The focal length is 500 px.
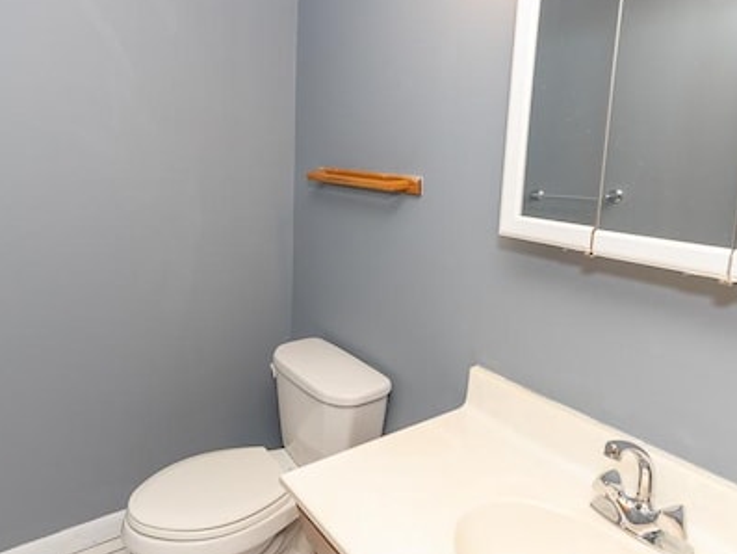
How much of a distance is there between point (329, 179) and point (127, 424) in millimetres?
1092

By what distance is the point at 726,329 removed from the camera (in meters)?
0.86

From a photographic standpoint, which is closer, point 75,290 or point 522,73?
point 522,73

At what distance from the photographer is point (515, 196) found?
1.08 m

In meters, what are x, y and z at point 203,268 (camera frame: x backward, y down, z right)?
(-1.77, -0.04, -0.60)

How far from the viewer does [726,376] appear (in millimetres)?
868

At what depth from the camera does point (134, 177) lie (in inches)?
61.9

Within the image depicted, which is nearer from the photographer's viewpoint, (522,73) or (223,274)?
(522,73)

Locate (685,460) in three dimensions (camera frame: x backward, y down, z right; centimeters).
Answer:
(-94, 31, 54)

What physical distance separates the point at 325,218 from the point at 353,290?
0.29 metres

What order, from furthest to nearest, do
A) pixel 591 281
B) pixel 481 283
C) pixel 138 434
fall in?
pixel 138 434, pixel 481 283, pixel 591 281

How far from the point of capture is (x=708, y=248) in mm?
826

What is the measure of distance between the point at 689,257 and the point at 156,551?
134 centimetres

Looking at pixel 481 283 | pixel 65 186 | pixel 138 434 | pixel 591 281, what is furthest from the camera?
pixel 138 434

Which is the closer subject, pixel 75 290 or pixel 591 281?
pixel 591 281

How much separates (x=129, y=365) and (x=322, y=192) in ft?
2.89

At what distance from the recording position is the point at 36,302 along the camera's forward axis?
149cm

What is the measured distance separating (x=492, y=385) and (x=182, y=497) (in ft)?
2.88

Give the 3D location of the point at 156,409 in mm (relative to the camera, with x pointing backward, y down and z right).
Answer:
(-1784, 462, -753)

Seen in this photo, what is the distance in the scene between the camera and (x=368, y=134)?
59.1 inches

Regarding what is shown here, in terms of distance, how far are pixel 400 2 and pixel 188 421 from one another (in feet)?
5.15

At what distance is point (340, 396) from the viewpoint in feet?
4.67

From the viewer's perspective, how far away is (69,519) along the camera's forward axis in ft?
5.61
